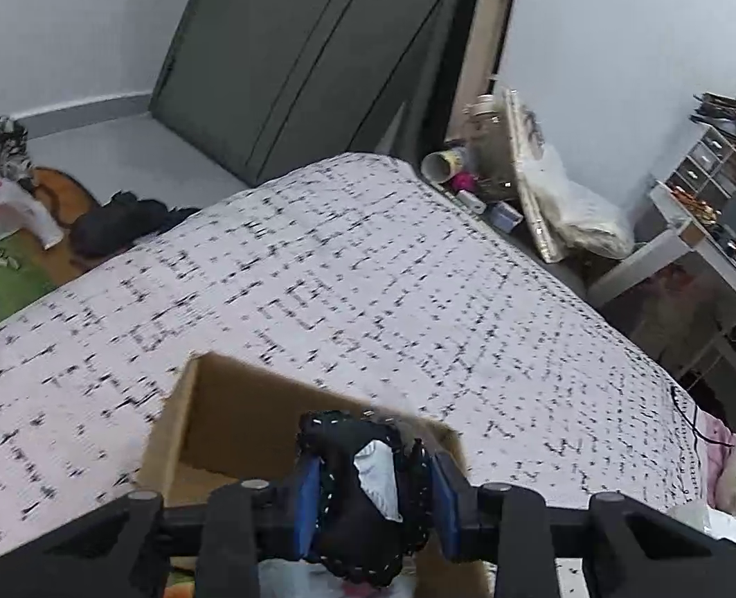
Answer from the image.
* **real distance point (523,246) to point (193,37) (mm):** 1184
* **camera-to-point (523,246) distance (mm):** 904
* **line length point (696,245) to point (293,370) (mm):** 667
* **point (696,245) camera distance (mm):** 694
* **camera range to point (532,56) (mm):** 1079
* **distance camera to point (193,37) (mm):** 1380
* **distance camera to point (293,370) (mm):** 387
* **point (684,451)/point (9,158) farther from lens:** point (9,158)
